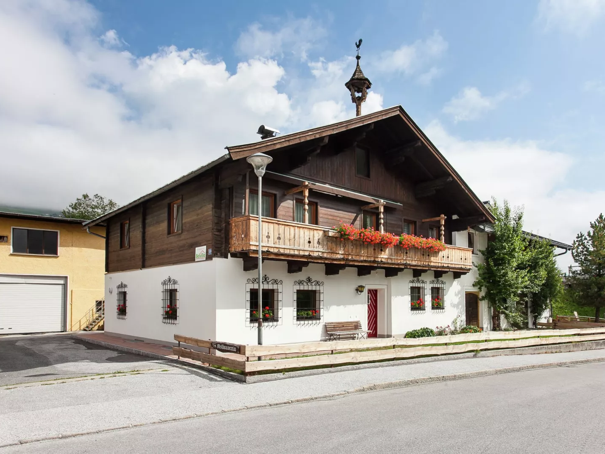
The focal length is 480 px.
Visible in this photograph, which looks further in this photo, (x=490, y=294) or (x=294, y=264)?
(x=490, y=294)

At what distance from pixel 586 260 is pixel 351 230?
2387 cm

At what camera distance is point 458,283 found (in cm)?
2359

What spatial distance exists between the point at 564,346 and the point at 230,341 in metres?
13.7

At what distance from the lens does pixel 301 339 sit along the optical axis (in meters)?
16.7

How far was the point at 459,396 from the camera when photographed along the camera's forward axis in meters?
9.83

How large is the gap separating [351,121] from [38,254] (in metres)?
19.4

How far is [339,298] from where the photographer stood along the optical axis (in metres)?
18.3

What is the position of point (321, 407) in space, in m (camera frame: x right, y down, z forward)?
(0.34, 3.26, 8.73)

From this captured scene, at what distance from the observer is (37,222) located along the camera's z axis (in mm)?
26790

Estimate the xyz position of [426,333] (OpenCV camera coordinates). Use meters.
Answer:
(5.16, 4.41, 20.07)

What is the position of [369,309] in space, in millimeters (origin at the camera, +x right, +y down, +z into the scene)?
(2805, 3446, 20096)

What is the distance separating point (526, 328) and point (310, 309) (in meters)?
15.9

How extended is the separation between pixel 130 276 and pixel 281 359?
37.4 feet

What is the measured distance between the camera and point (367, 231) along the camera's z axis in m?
17.3

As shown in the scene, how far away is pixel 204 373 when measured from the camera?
11621 mm

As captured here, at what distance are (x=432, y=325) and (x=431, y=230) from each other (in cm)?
457

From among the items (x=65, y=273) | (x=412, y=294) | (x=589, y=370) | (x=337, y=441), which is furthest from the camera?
(x=65, y=273)

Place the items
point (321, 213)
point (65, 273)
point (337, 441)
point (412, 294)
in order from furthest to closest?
1. point (65, 273)
2. point (412, 294)
3. point (321, 213)
4. point (337, 441)

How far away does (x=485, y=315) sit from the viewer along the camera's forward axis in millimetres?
25002

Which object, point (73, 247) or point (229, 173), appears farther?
point (73, 247)

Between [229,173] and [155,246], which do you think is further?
[155,246]

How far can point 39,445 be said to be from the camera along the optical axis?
21.4 feet
